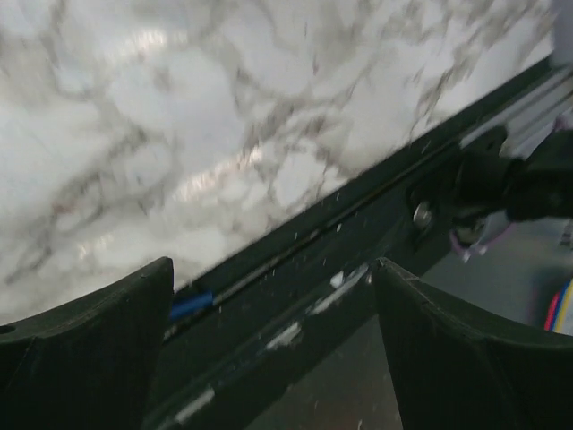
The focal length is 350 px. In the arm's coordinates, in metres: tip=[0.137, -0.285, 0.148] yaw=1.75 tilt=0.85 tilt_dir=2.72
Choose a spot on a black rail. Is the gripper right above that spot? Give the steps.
Black rail: pixel (295, 269)
Going straight down, the gripper lands at: (181, 213)
Gap right in the picture ≈ 0.103 m
Gap up in the picture ≈ -0.064 m
Picture right, in the arm's axes = (cos(yaw), sin(yaw)) = (cos(1.75), sin(1.75)) = (-0.178, 0.984)
Picture up, in the arm's axes = (-sin(yaw), cos(yaw)) = (-0.984, -0.178)
Move = gap right × picture right + gap up × picture up = 0.103 × (-0.178, 0.984) + (-0.064) × (-0.984, -0.178) = (0.045, 0.113) m
Goal = tip + move = (0.137, -0.285) + (0.045, 0.113) = (0.182, -0.172) m
Length of the move = √(0.045² + 0.113²) = 0.122 m
Lined up (within 0.02 m)? 0.122 ≥ 0.02, so no
